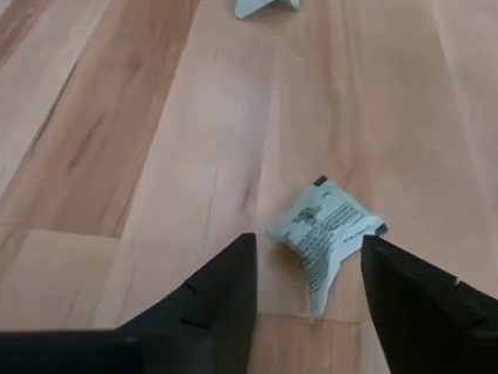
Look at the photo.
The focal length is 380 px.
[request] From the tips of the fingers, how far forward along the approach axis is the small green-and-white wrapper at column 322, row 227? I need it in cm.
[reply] 2.1 cm along the approach axis.
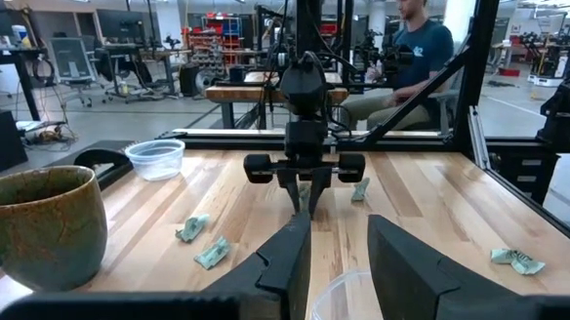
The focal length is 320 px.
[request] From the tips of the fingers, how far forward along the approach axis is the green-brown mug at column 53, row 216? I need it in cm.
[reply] 15.8 cm along the approach axis.
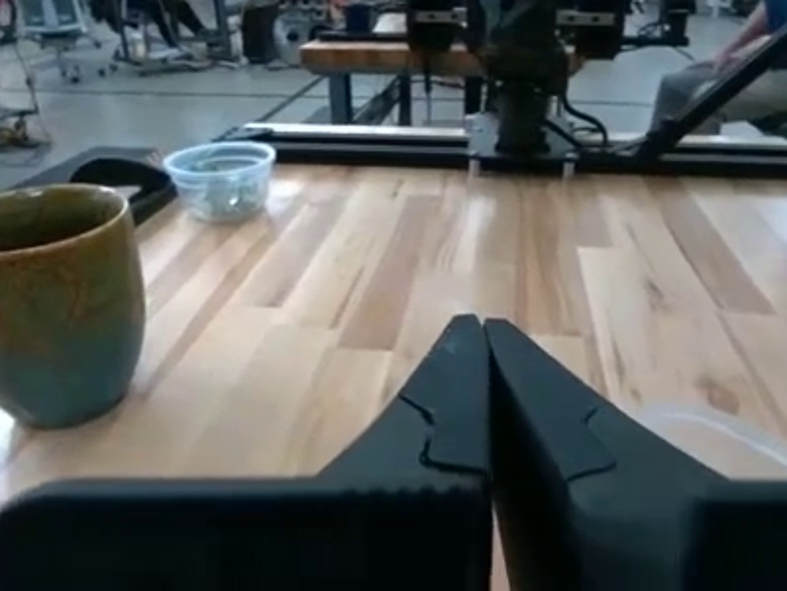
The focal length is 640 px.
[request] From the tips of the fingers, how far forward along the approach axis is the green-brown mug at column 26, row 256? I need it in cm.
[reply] 16.9 cm along the approach axis.
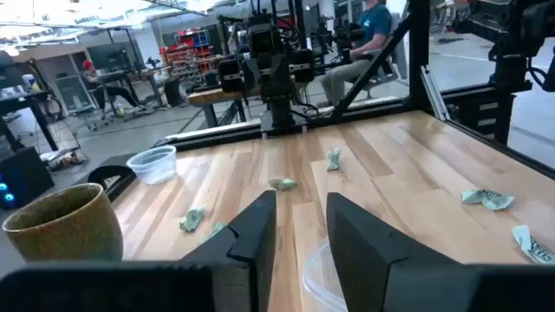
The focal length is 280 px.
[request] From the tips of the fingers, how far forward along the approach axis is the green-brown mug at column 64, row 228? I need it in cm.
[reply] 15.2 cm along the approach axis.
